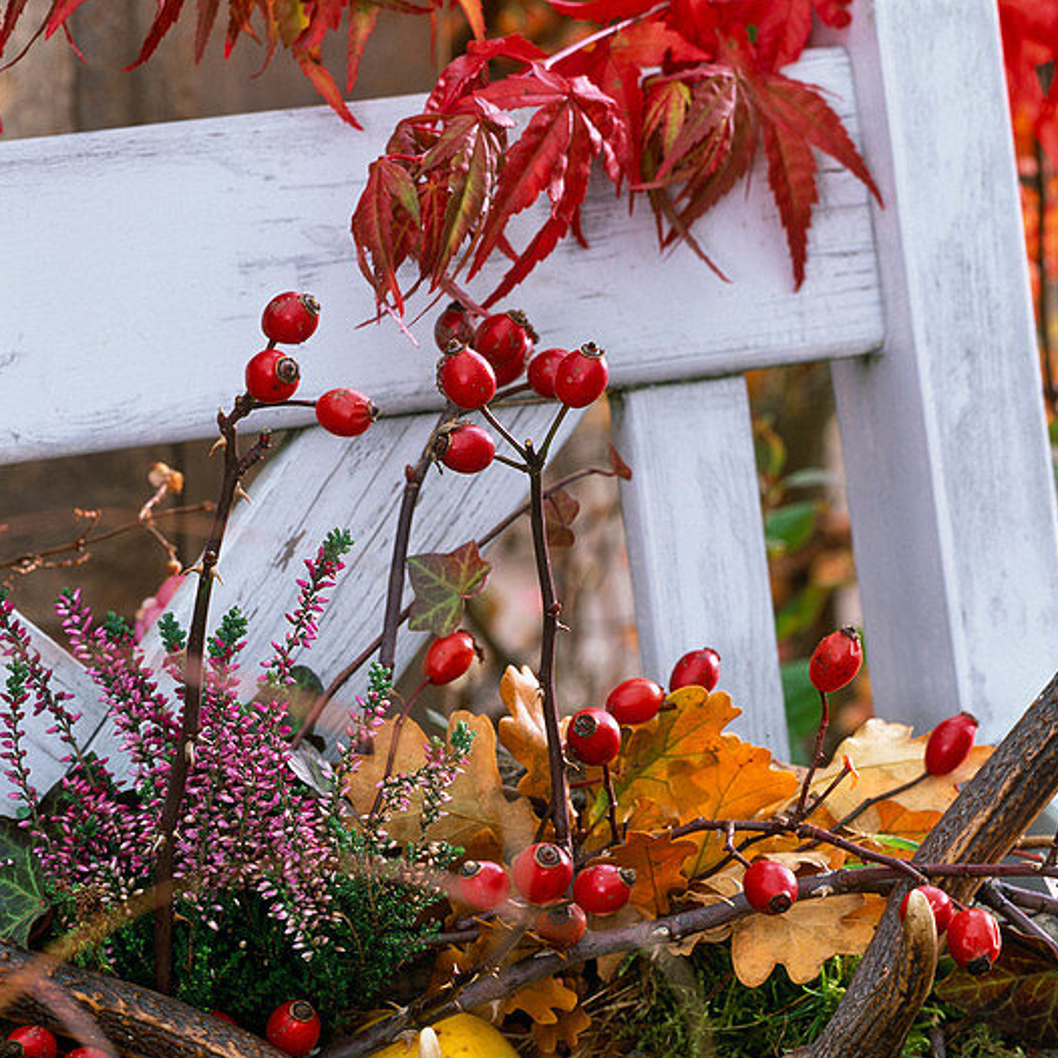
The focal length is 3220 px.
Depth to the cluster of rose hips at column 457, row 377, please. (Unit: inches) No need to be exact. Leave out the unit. 30
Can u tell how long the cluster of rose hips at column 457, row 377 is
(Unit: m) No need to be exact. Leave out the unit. 0.09
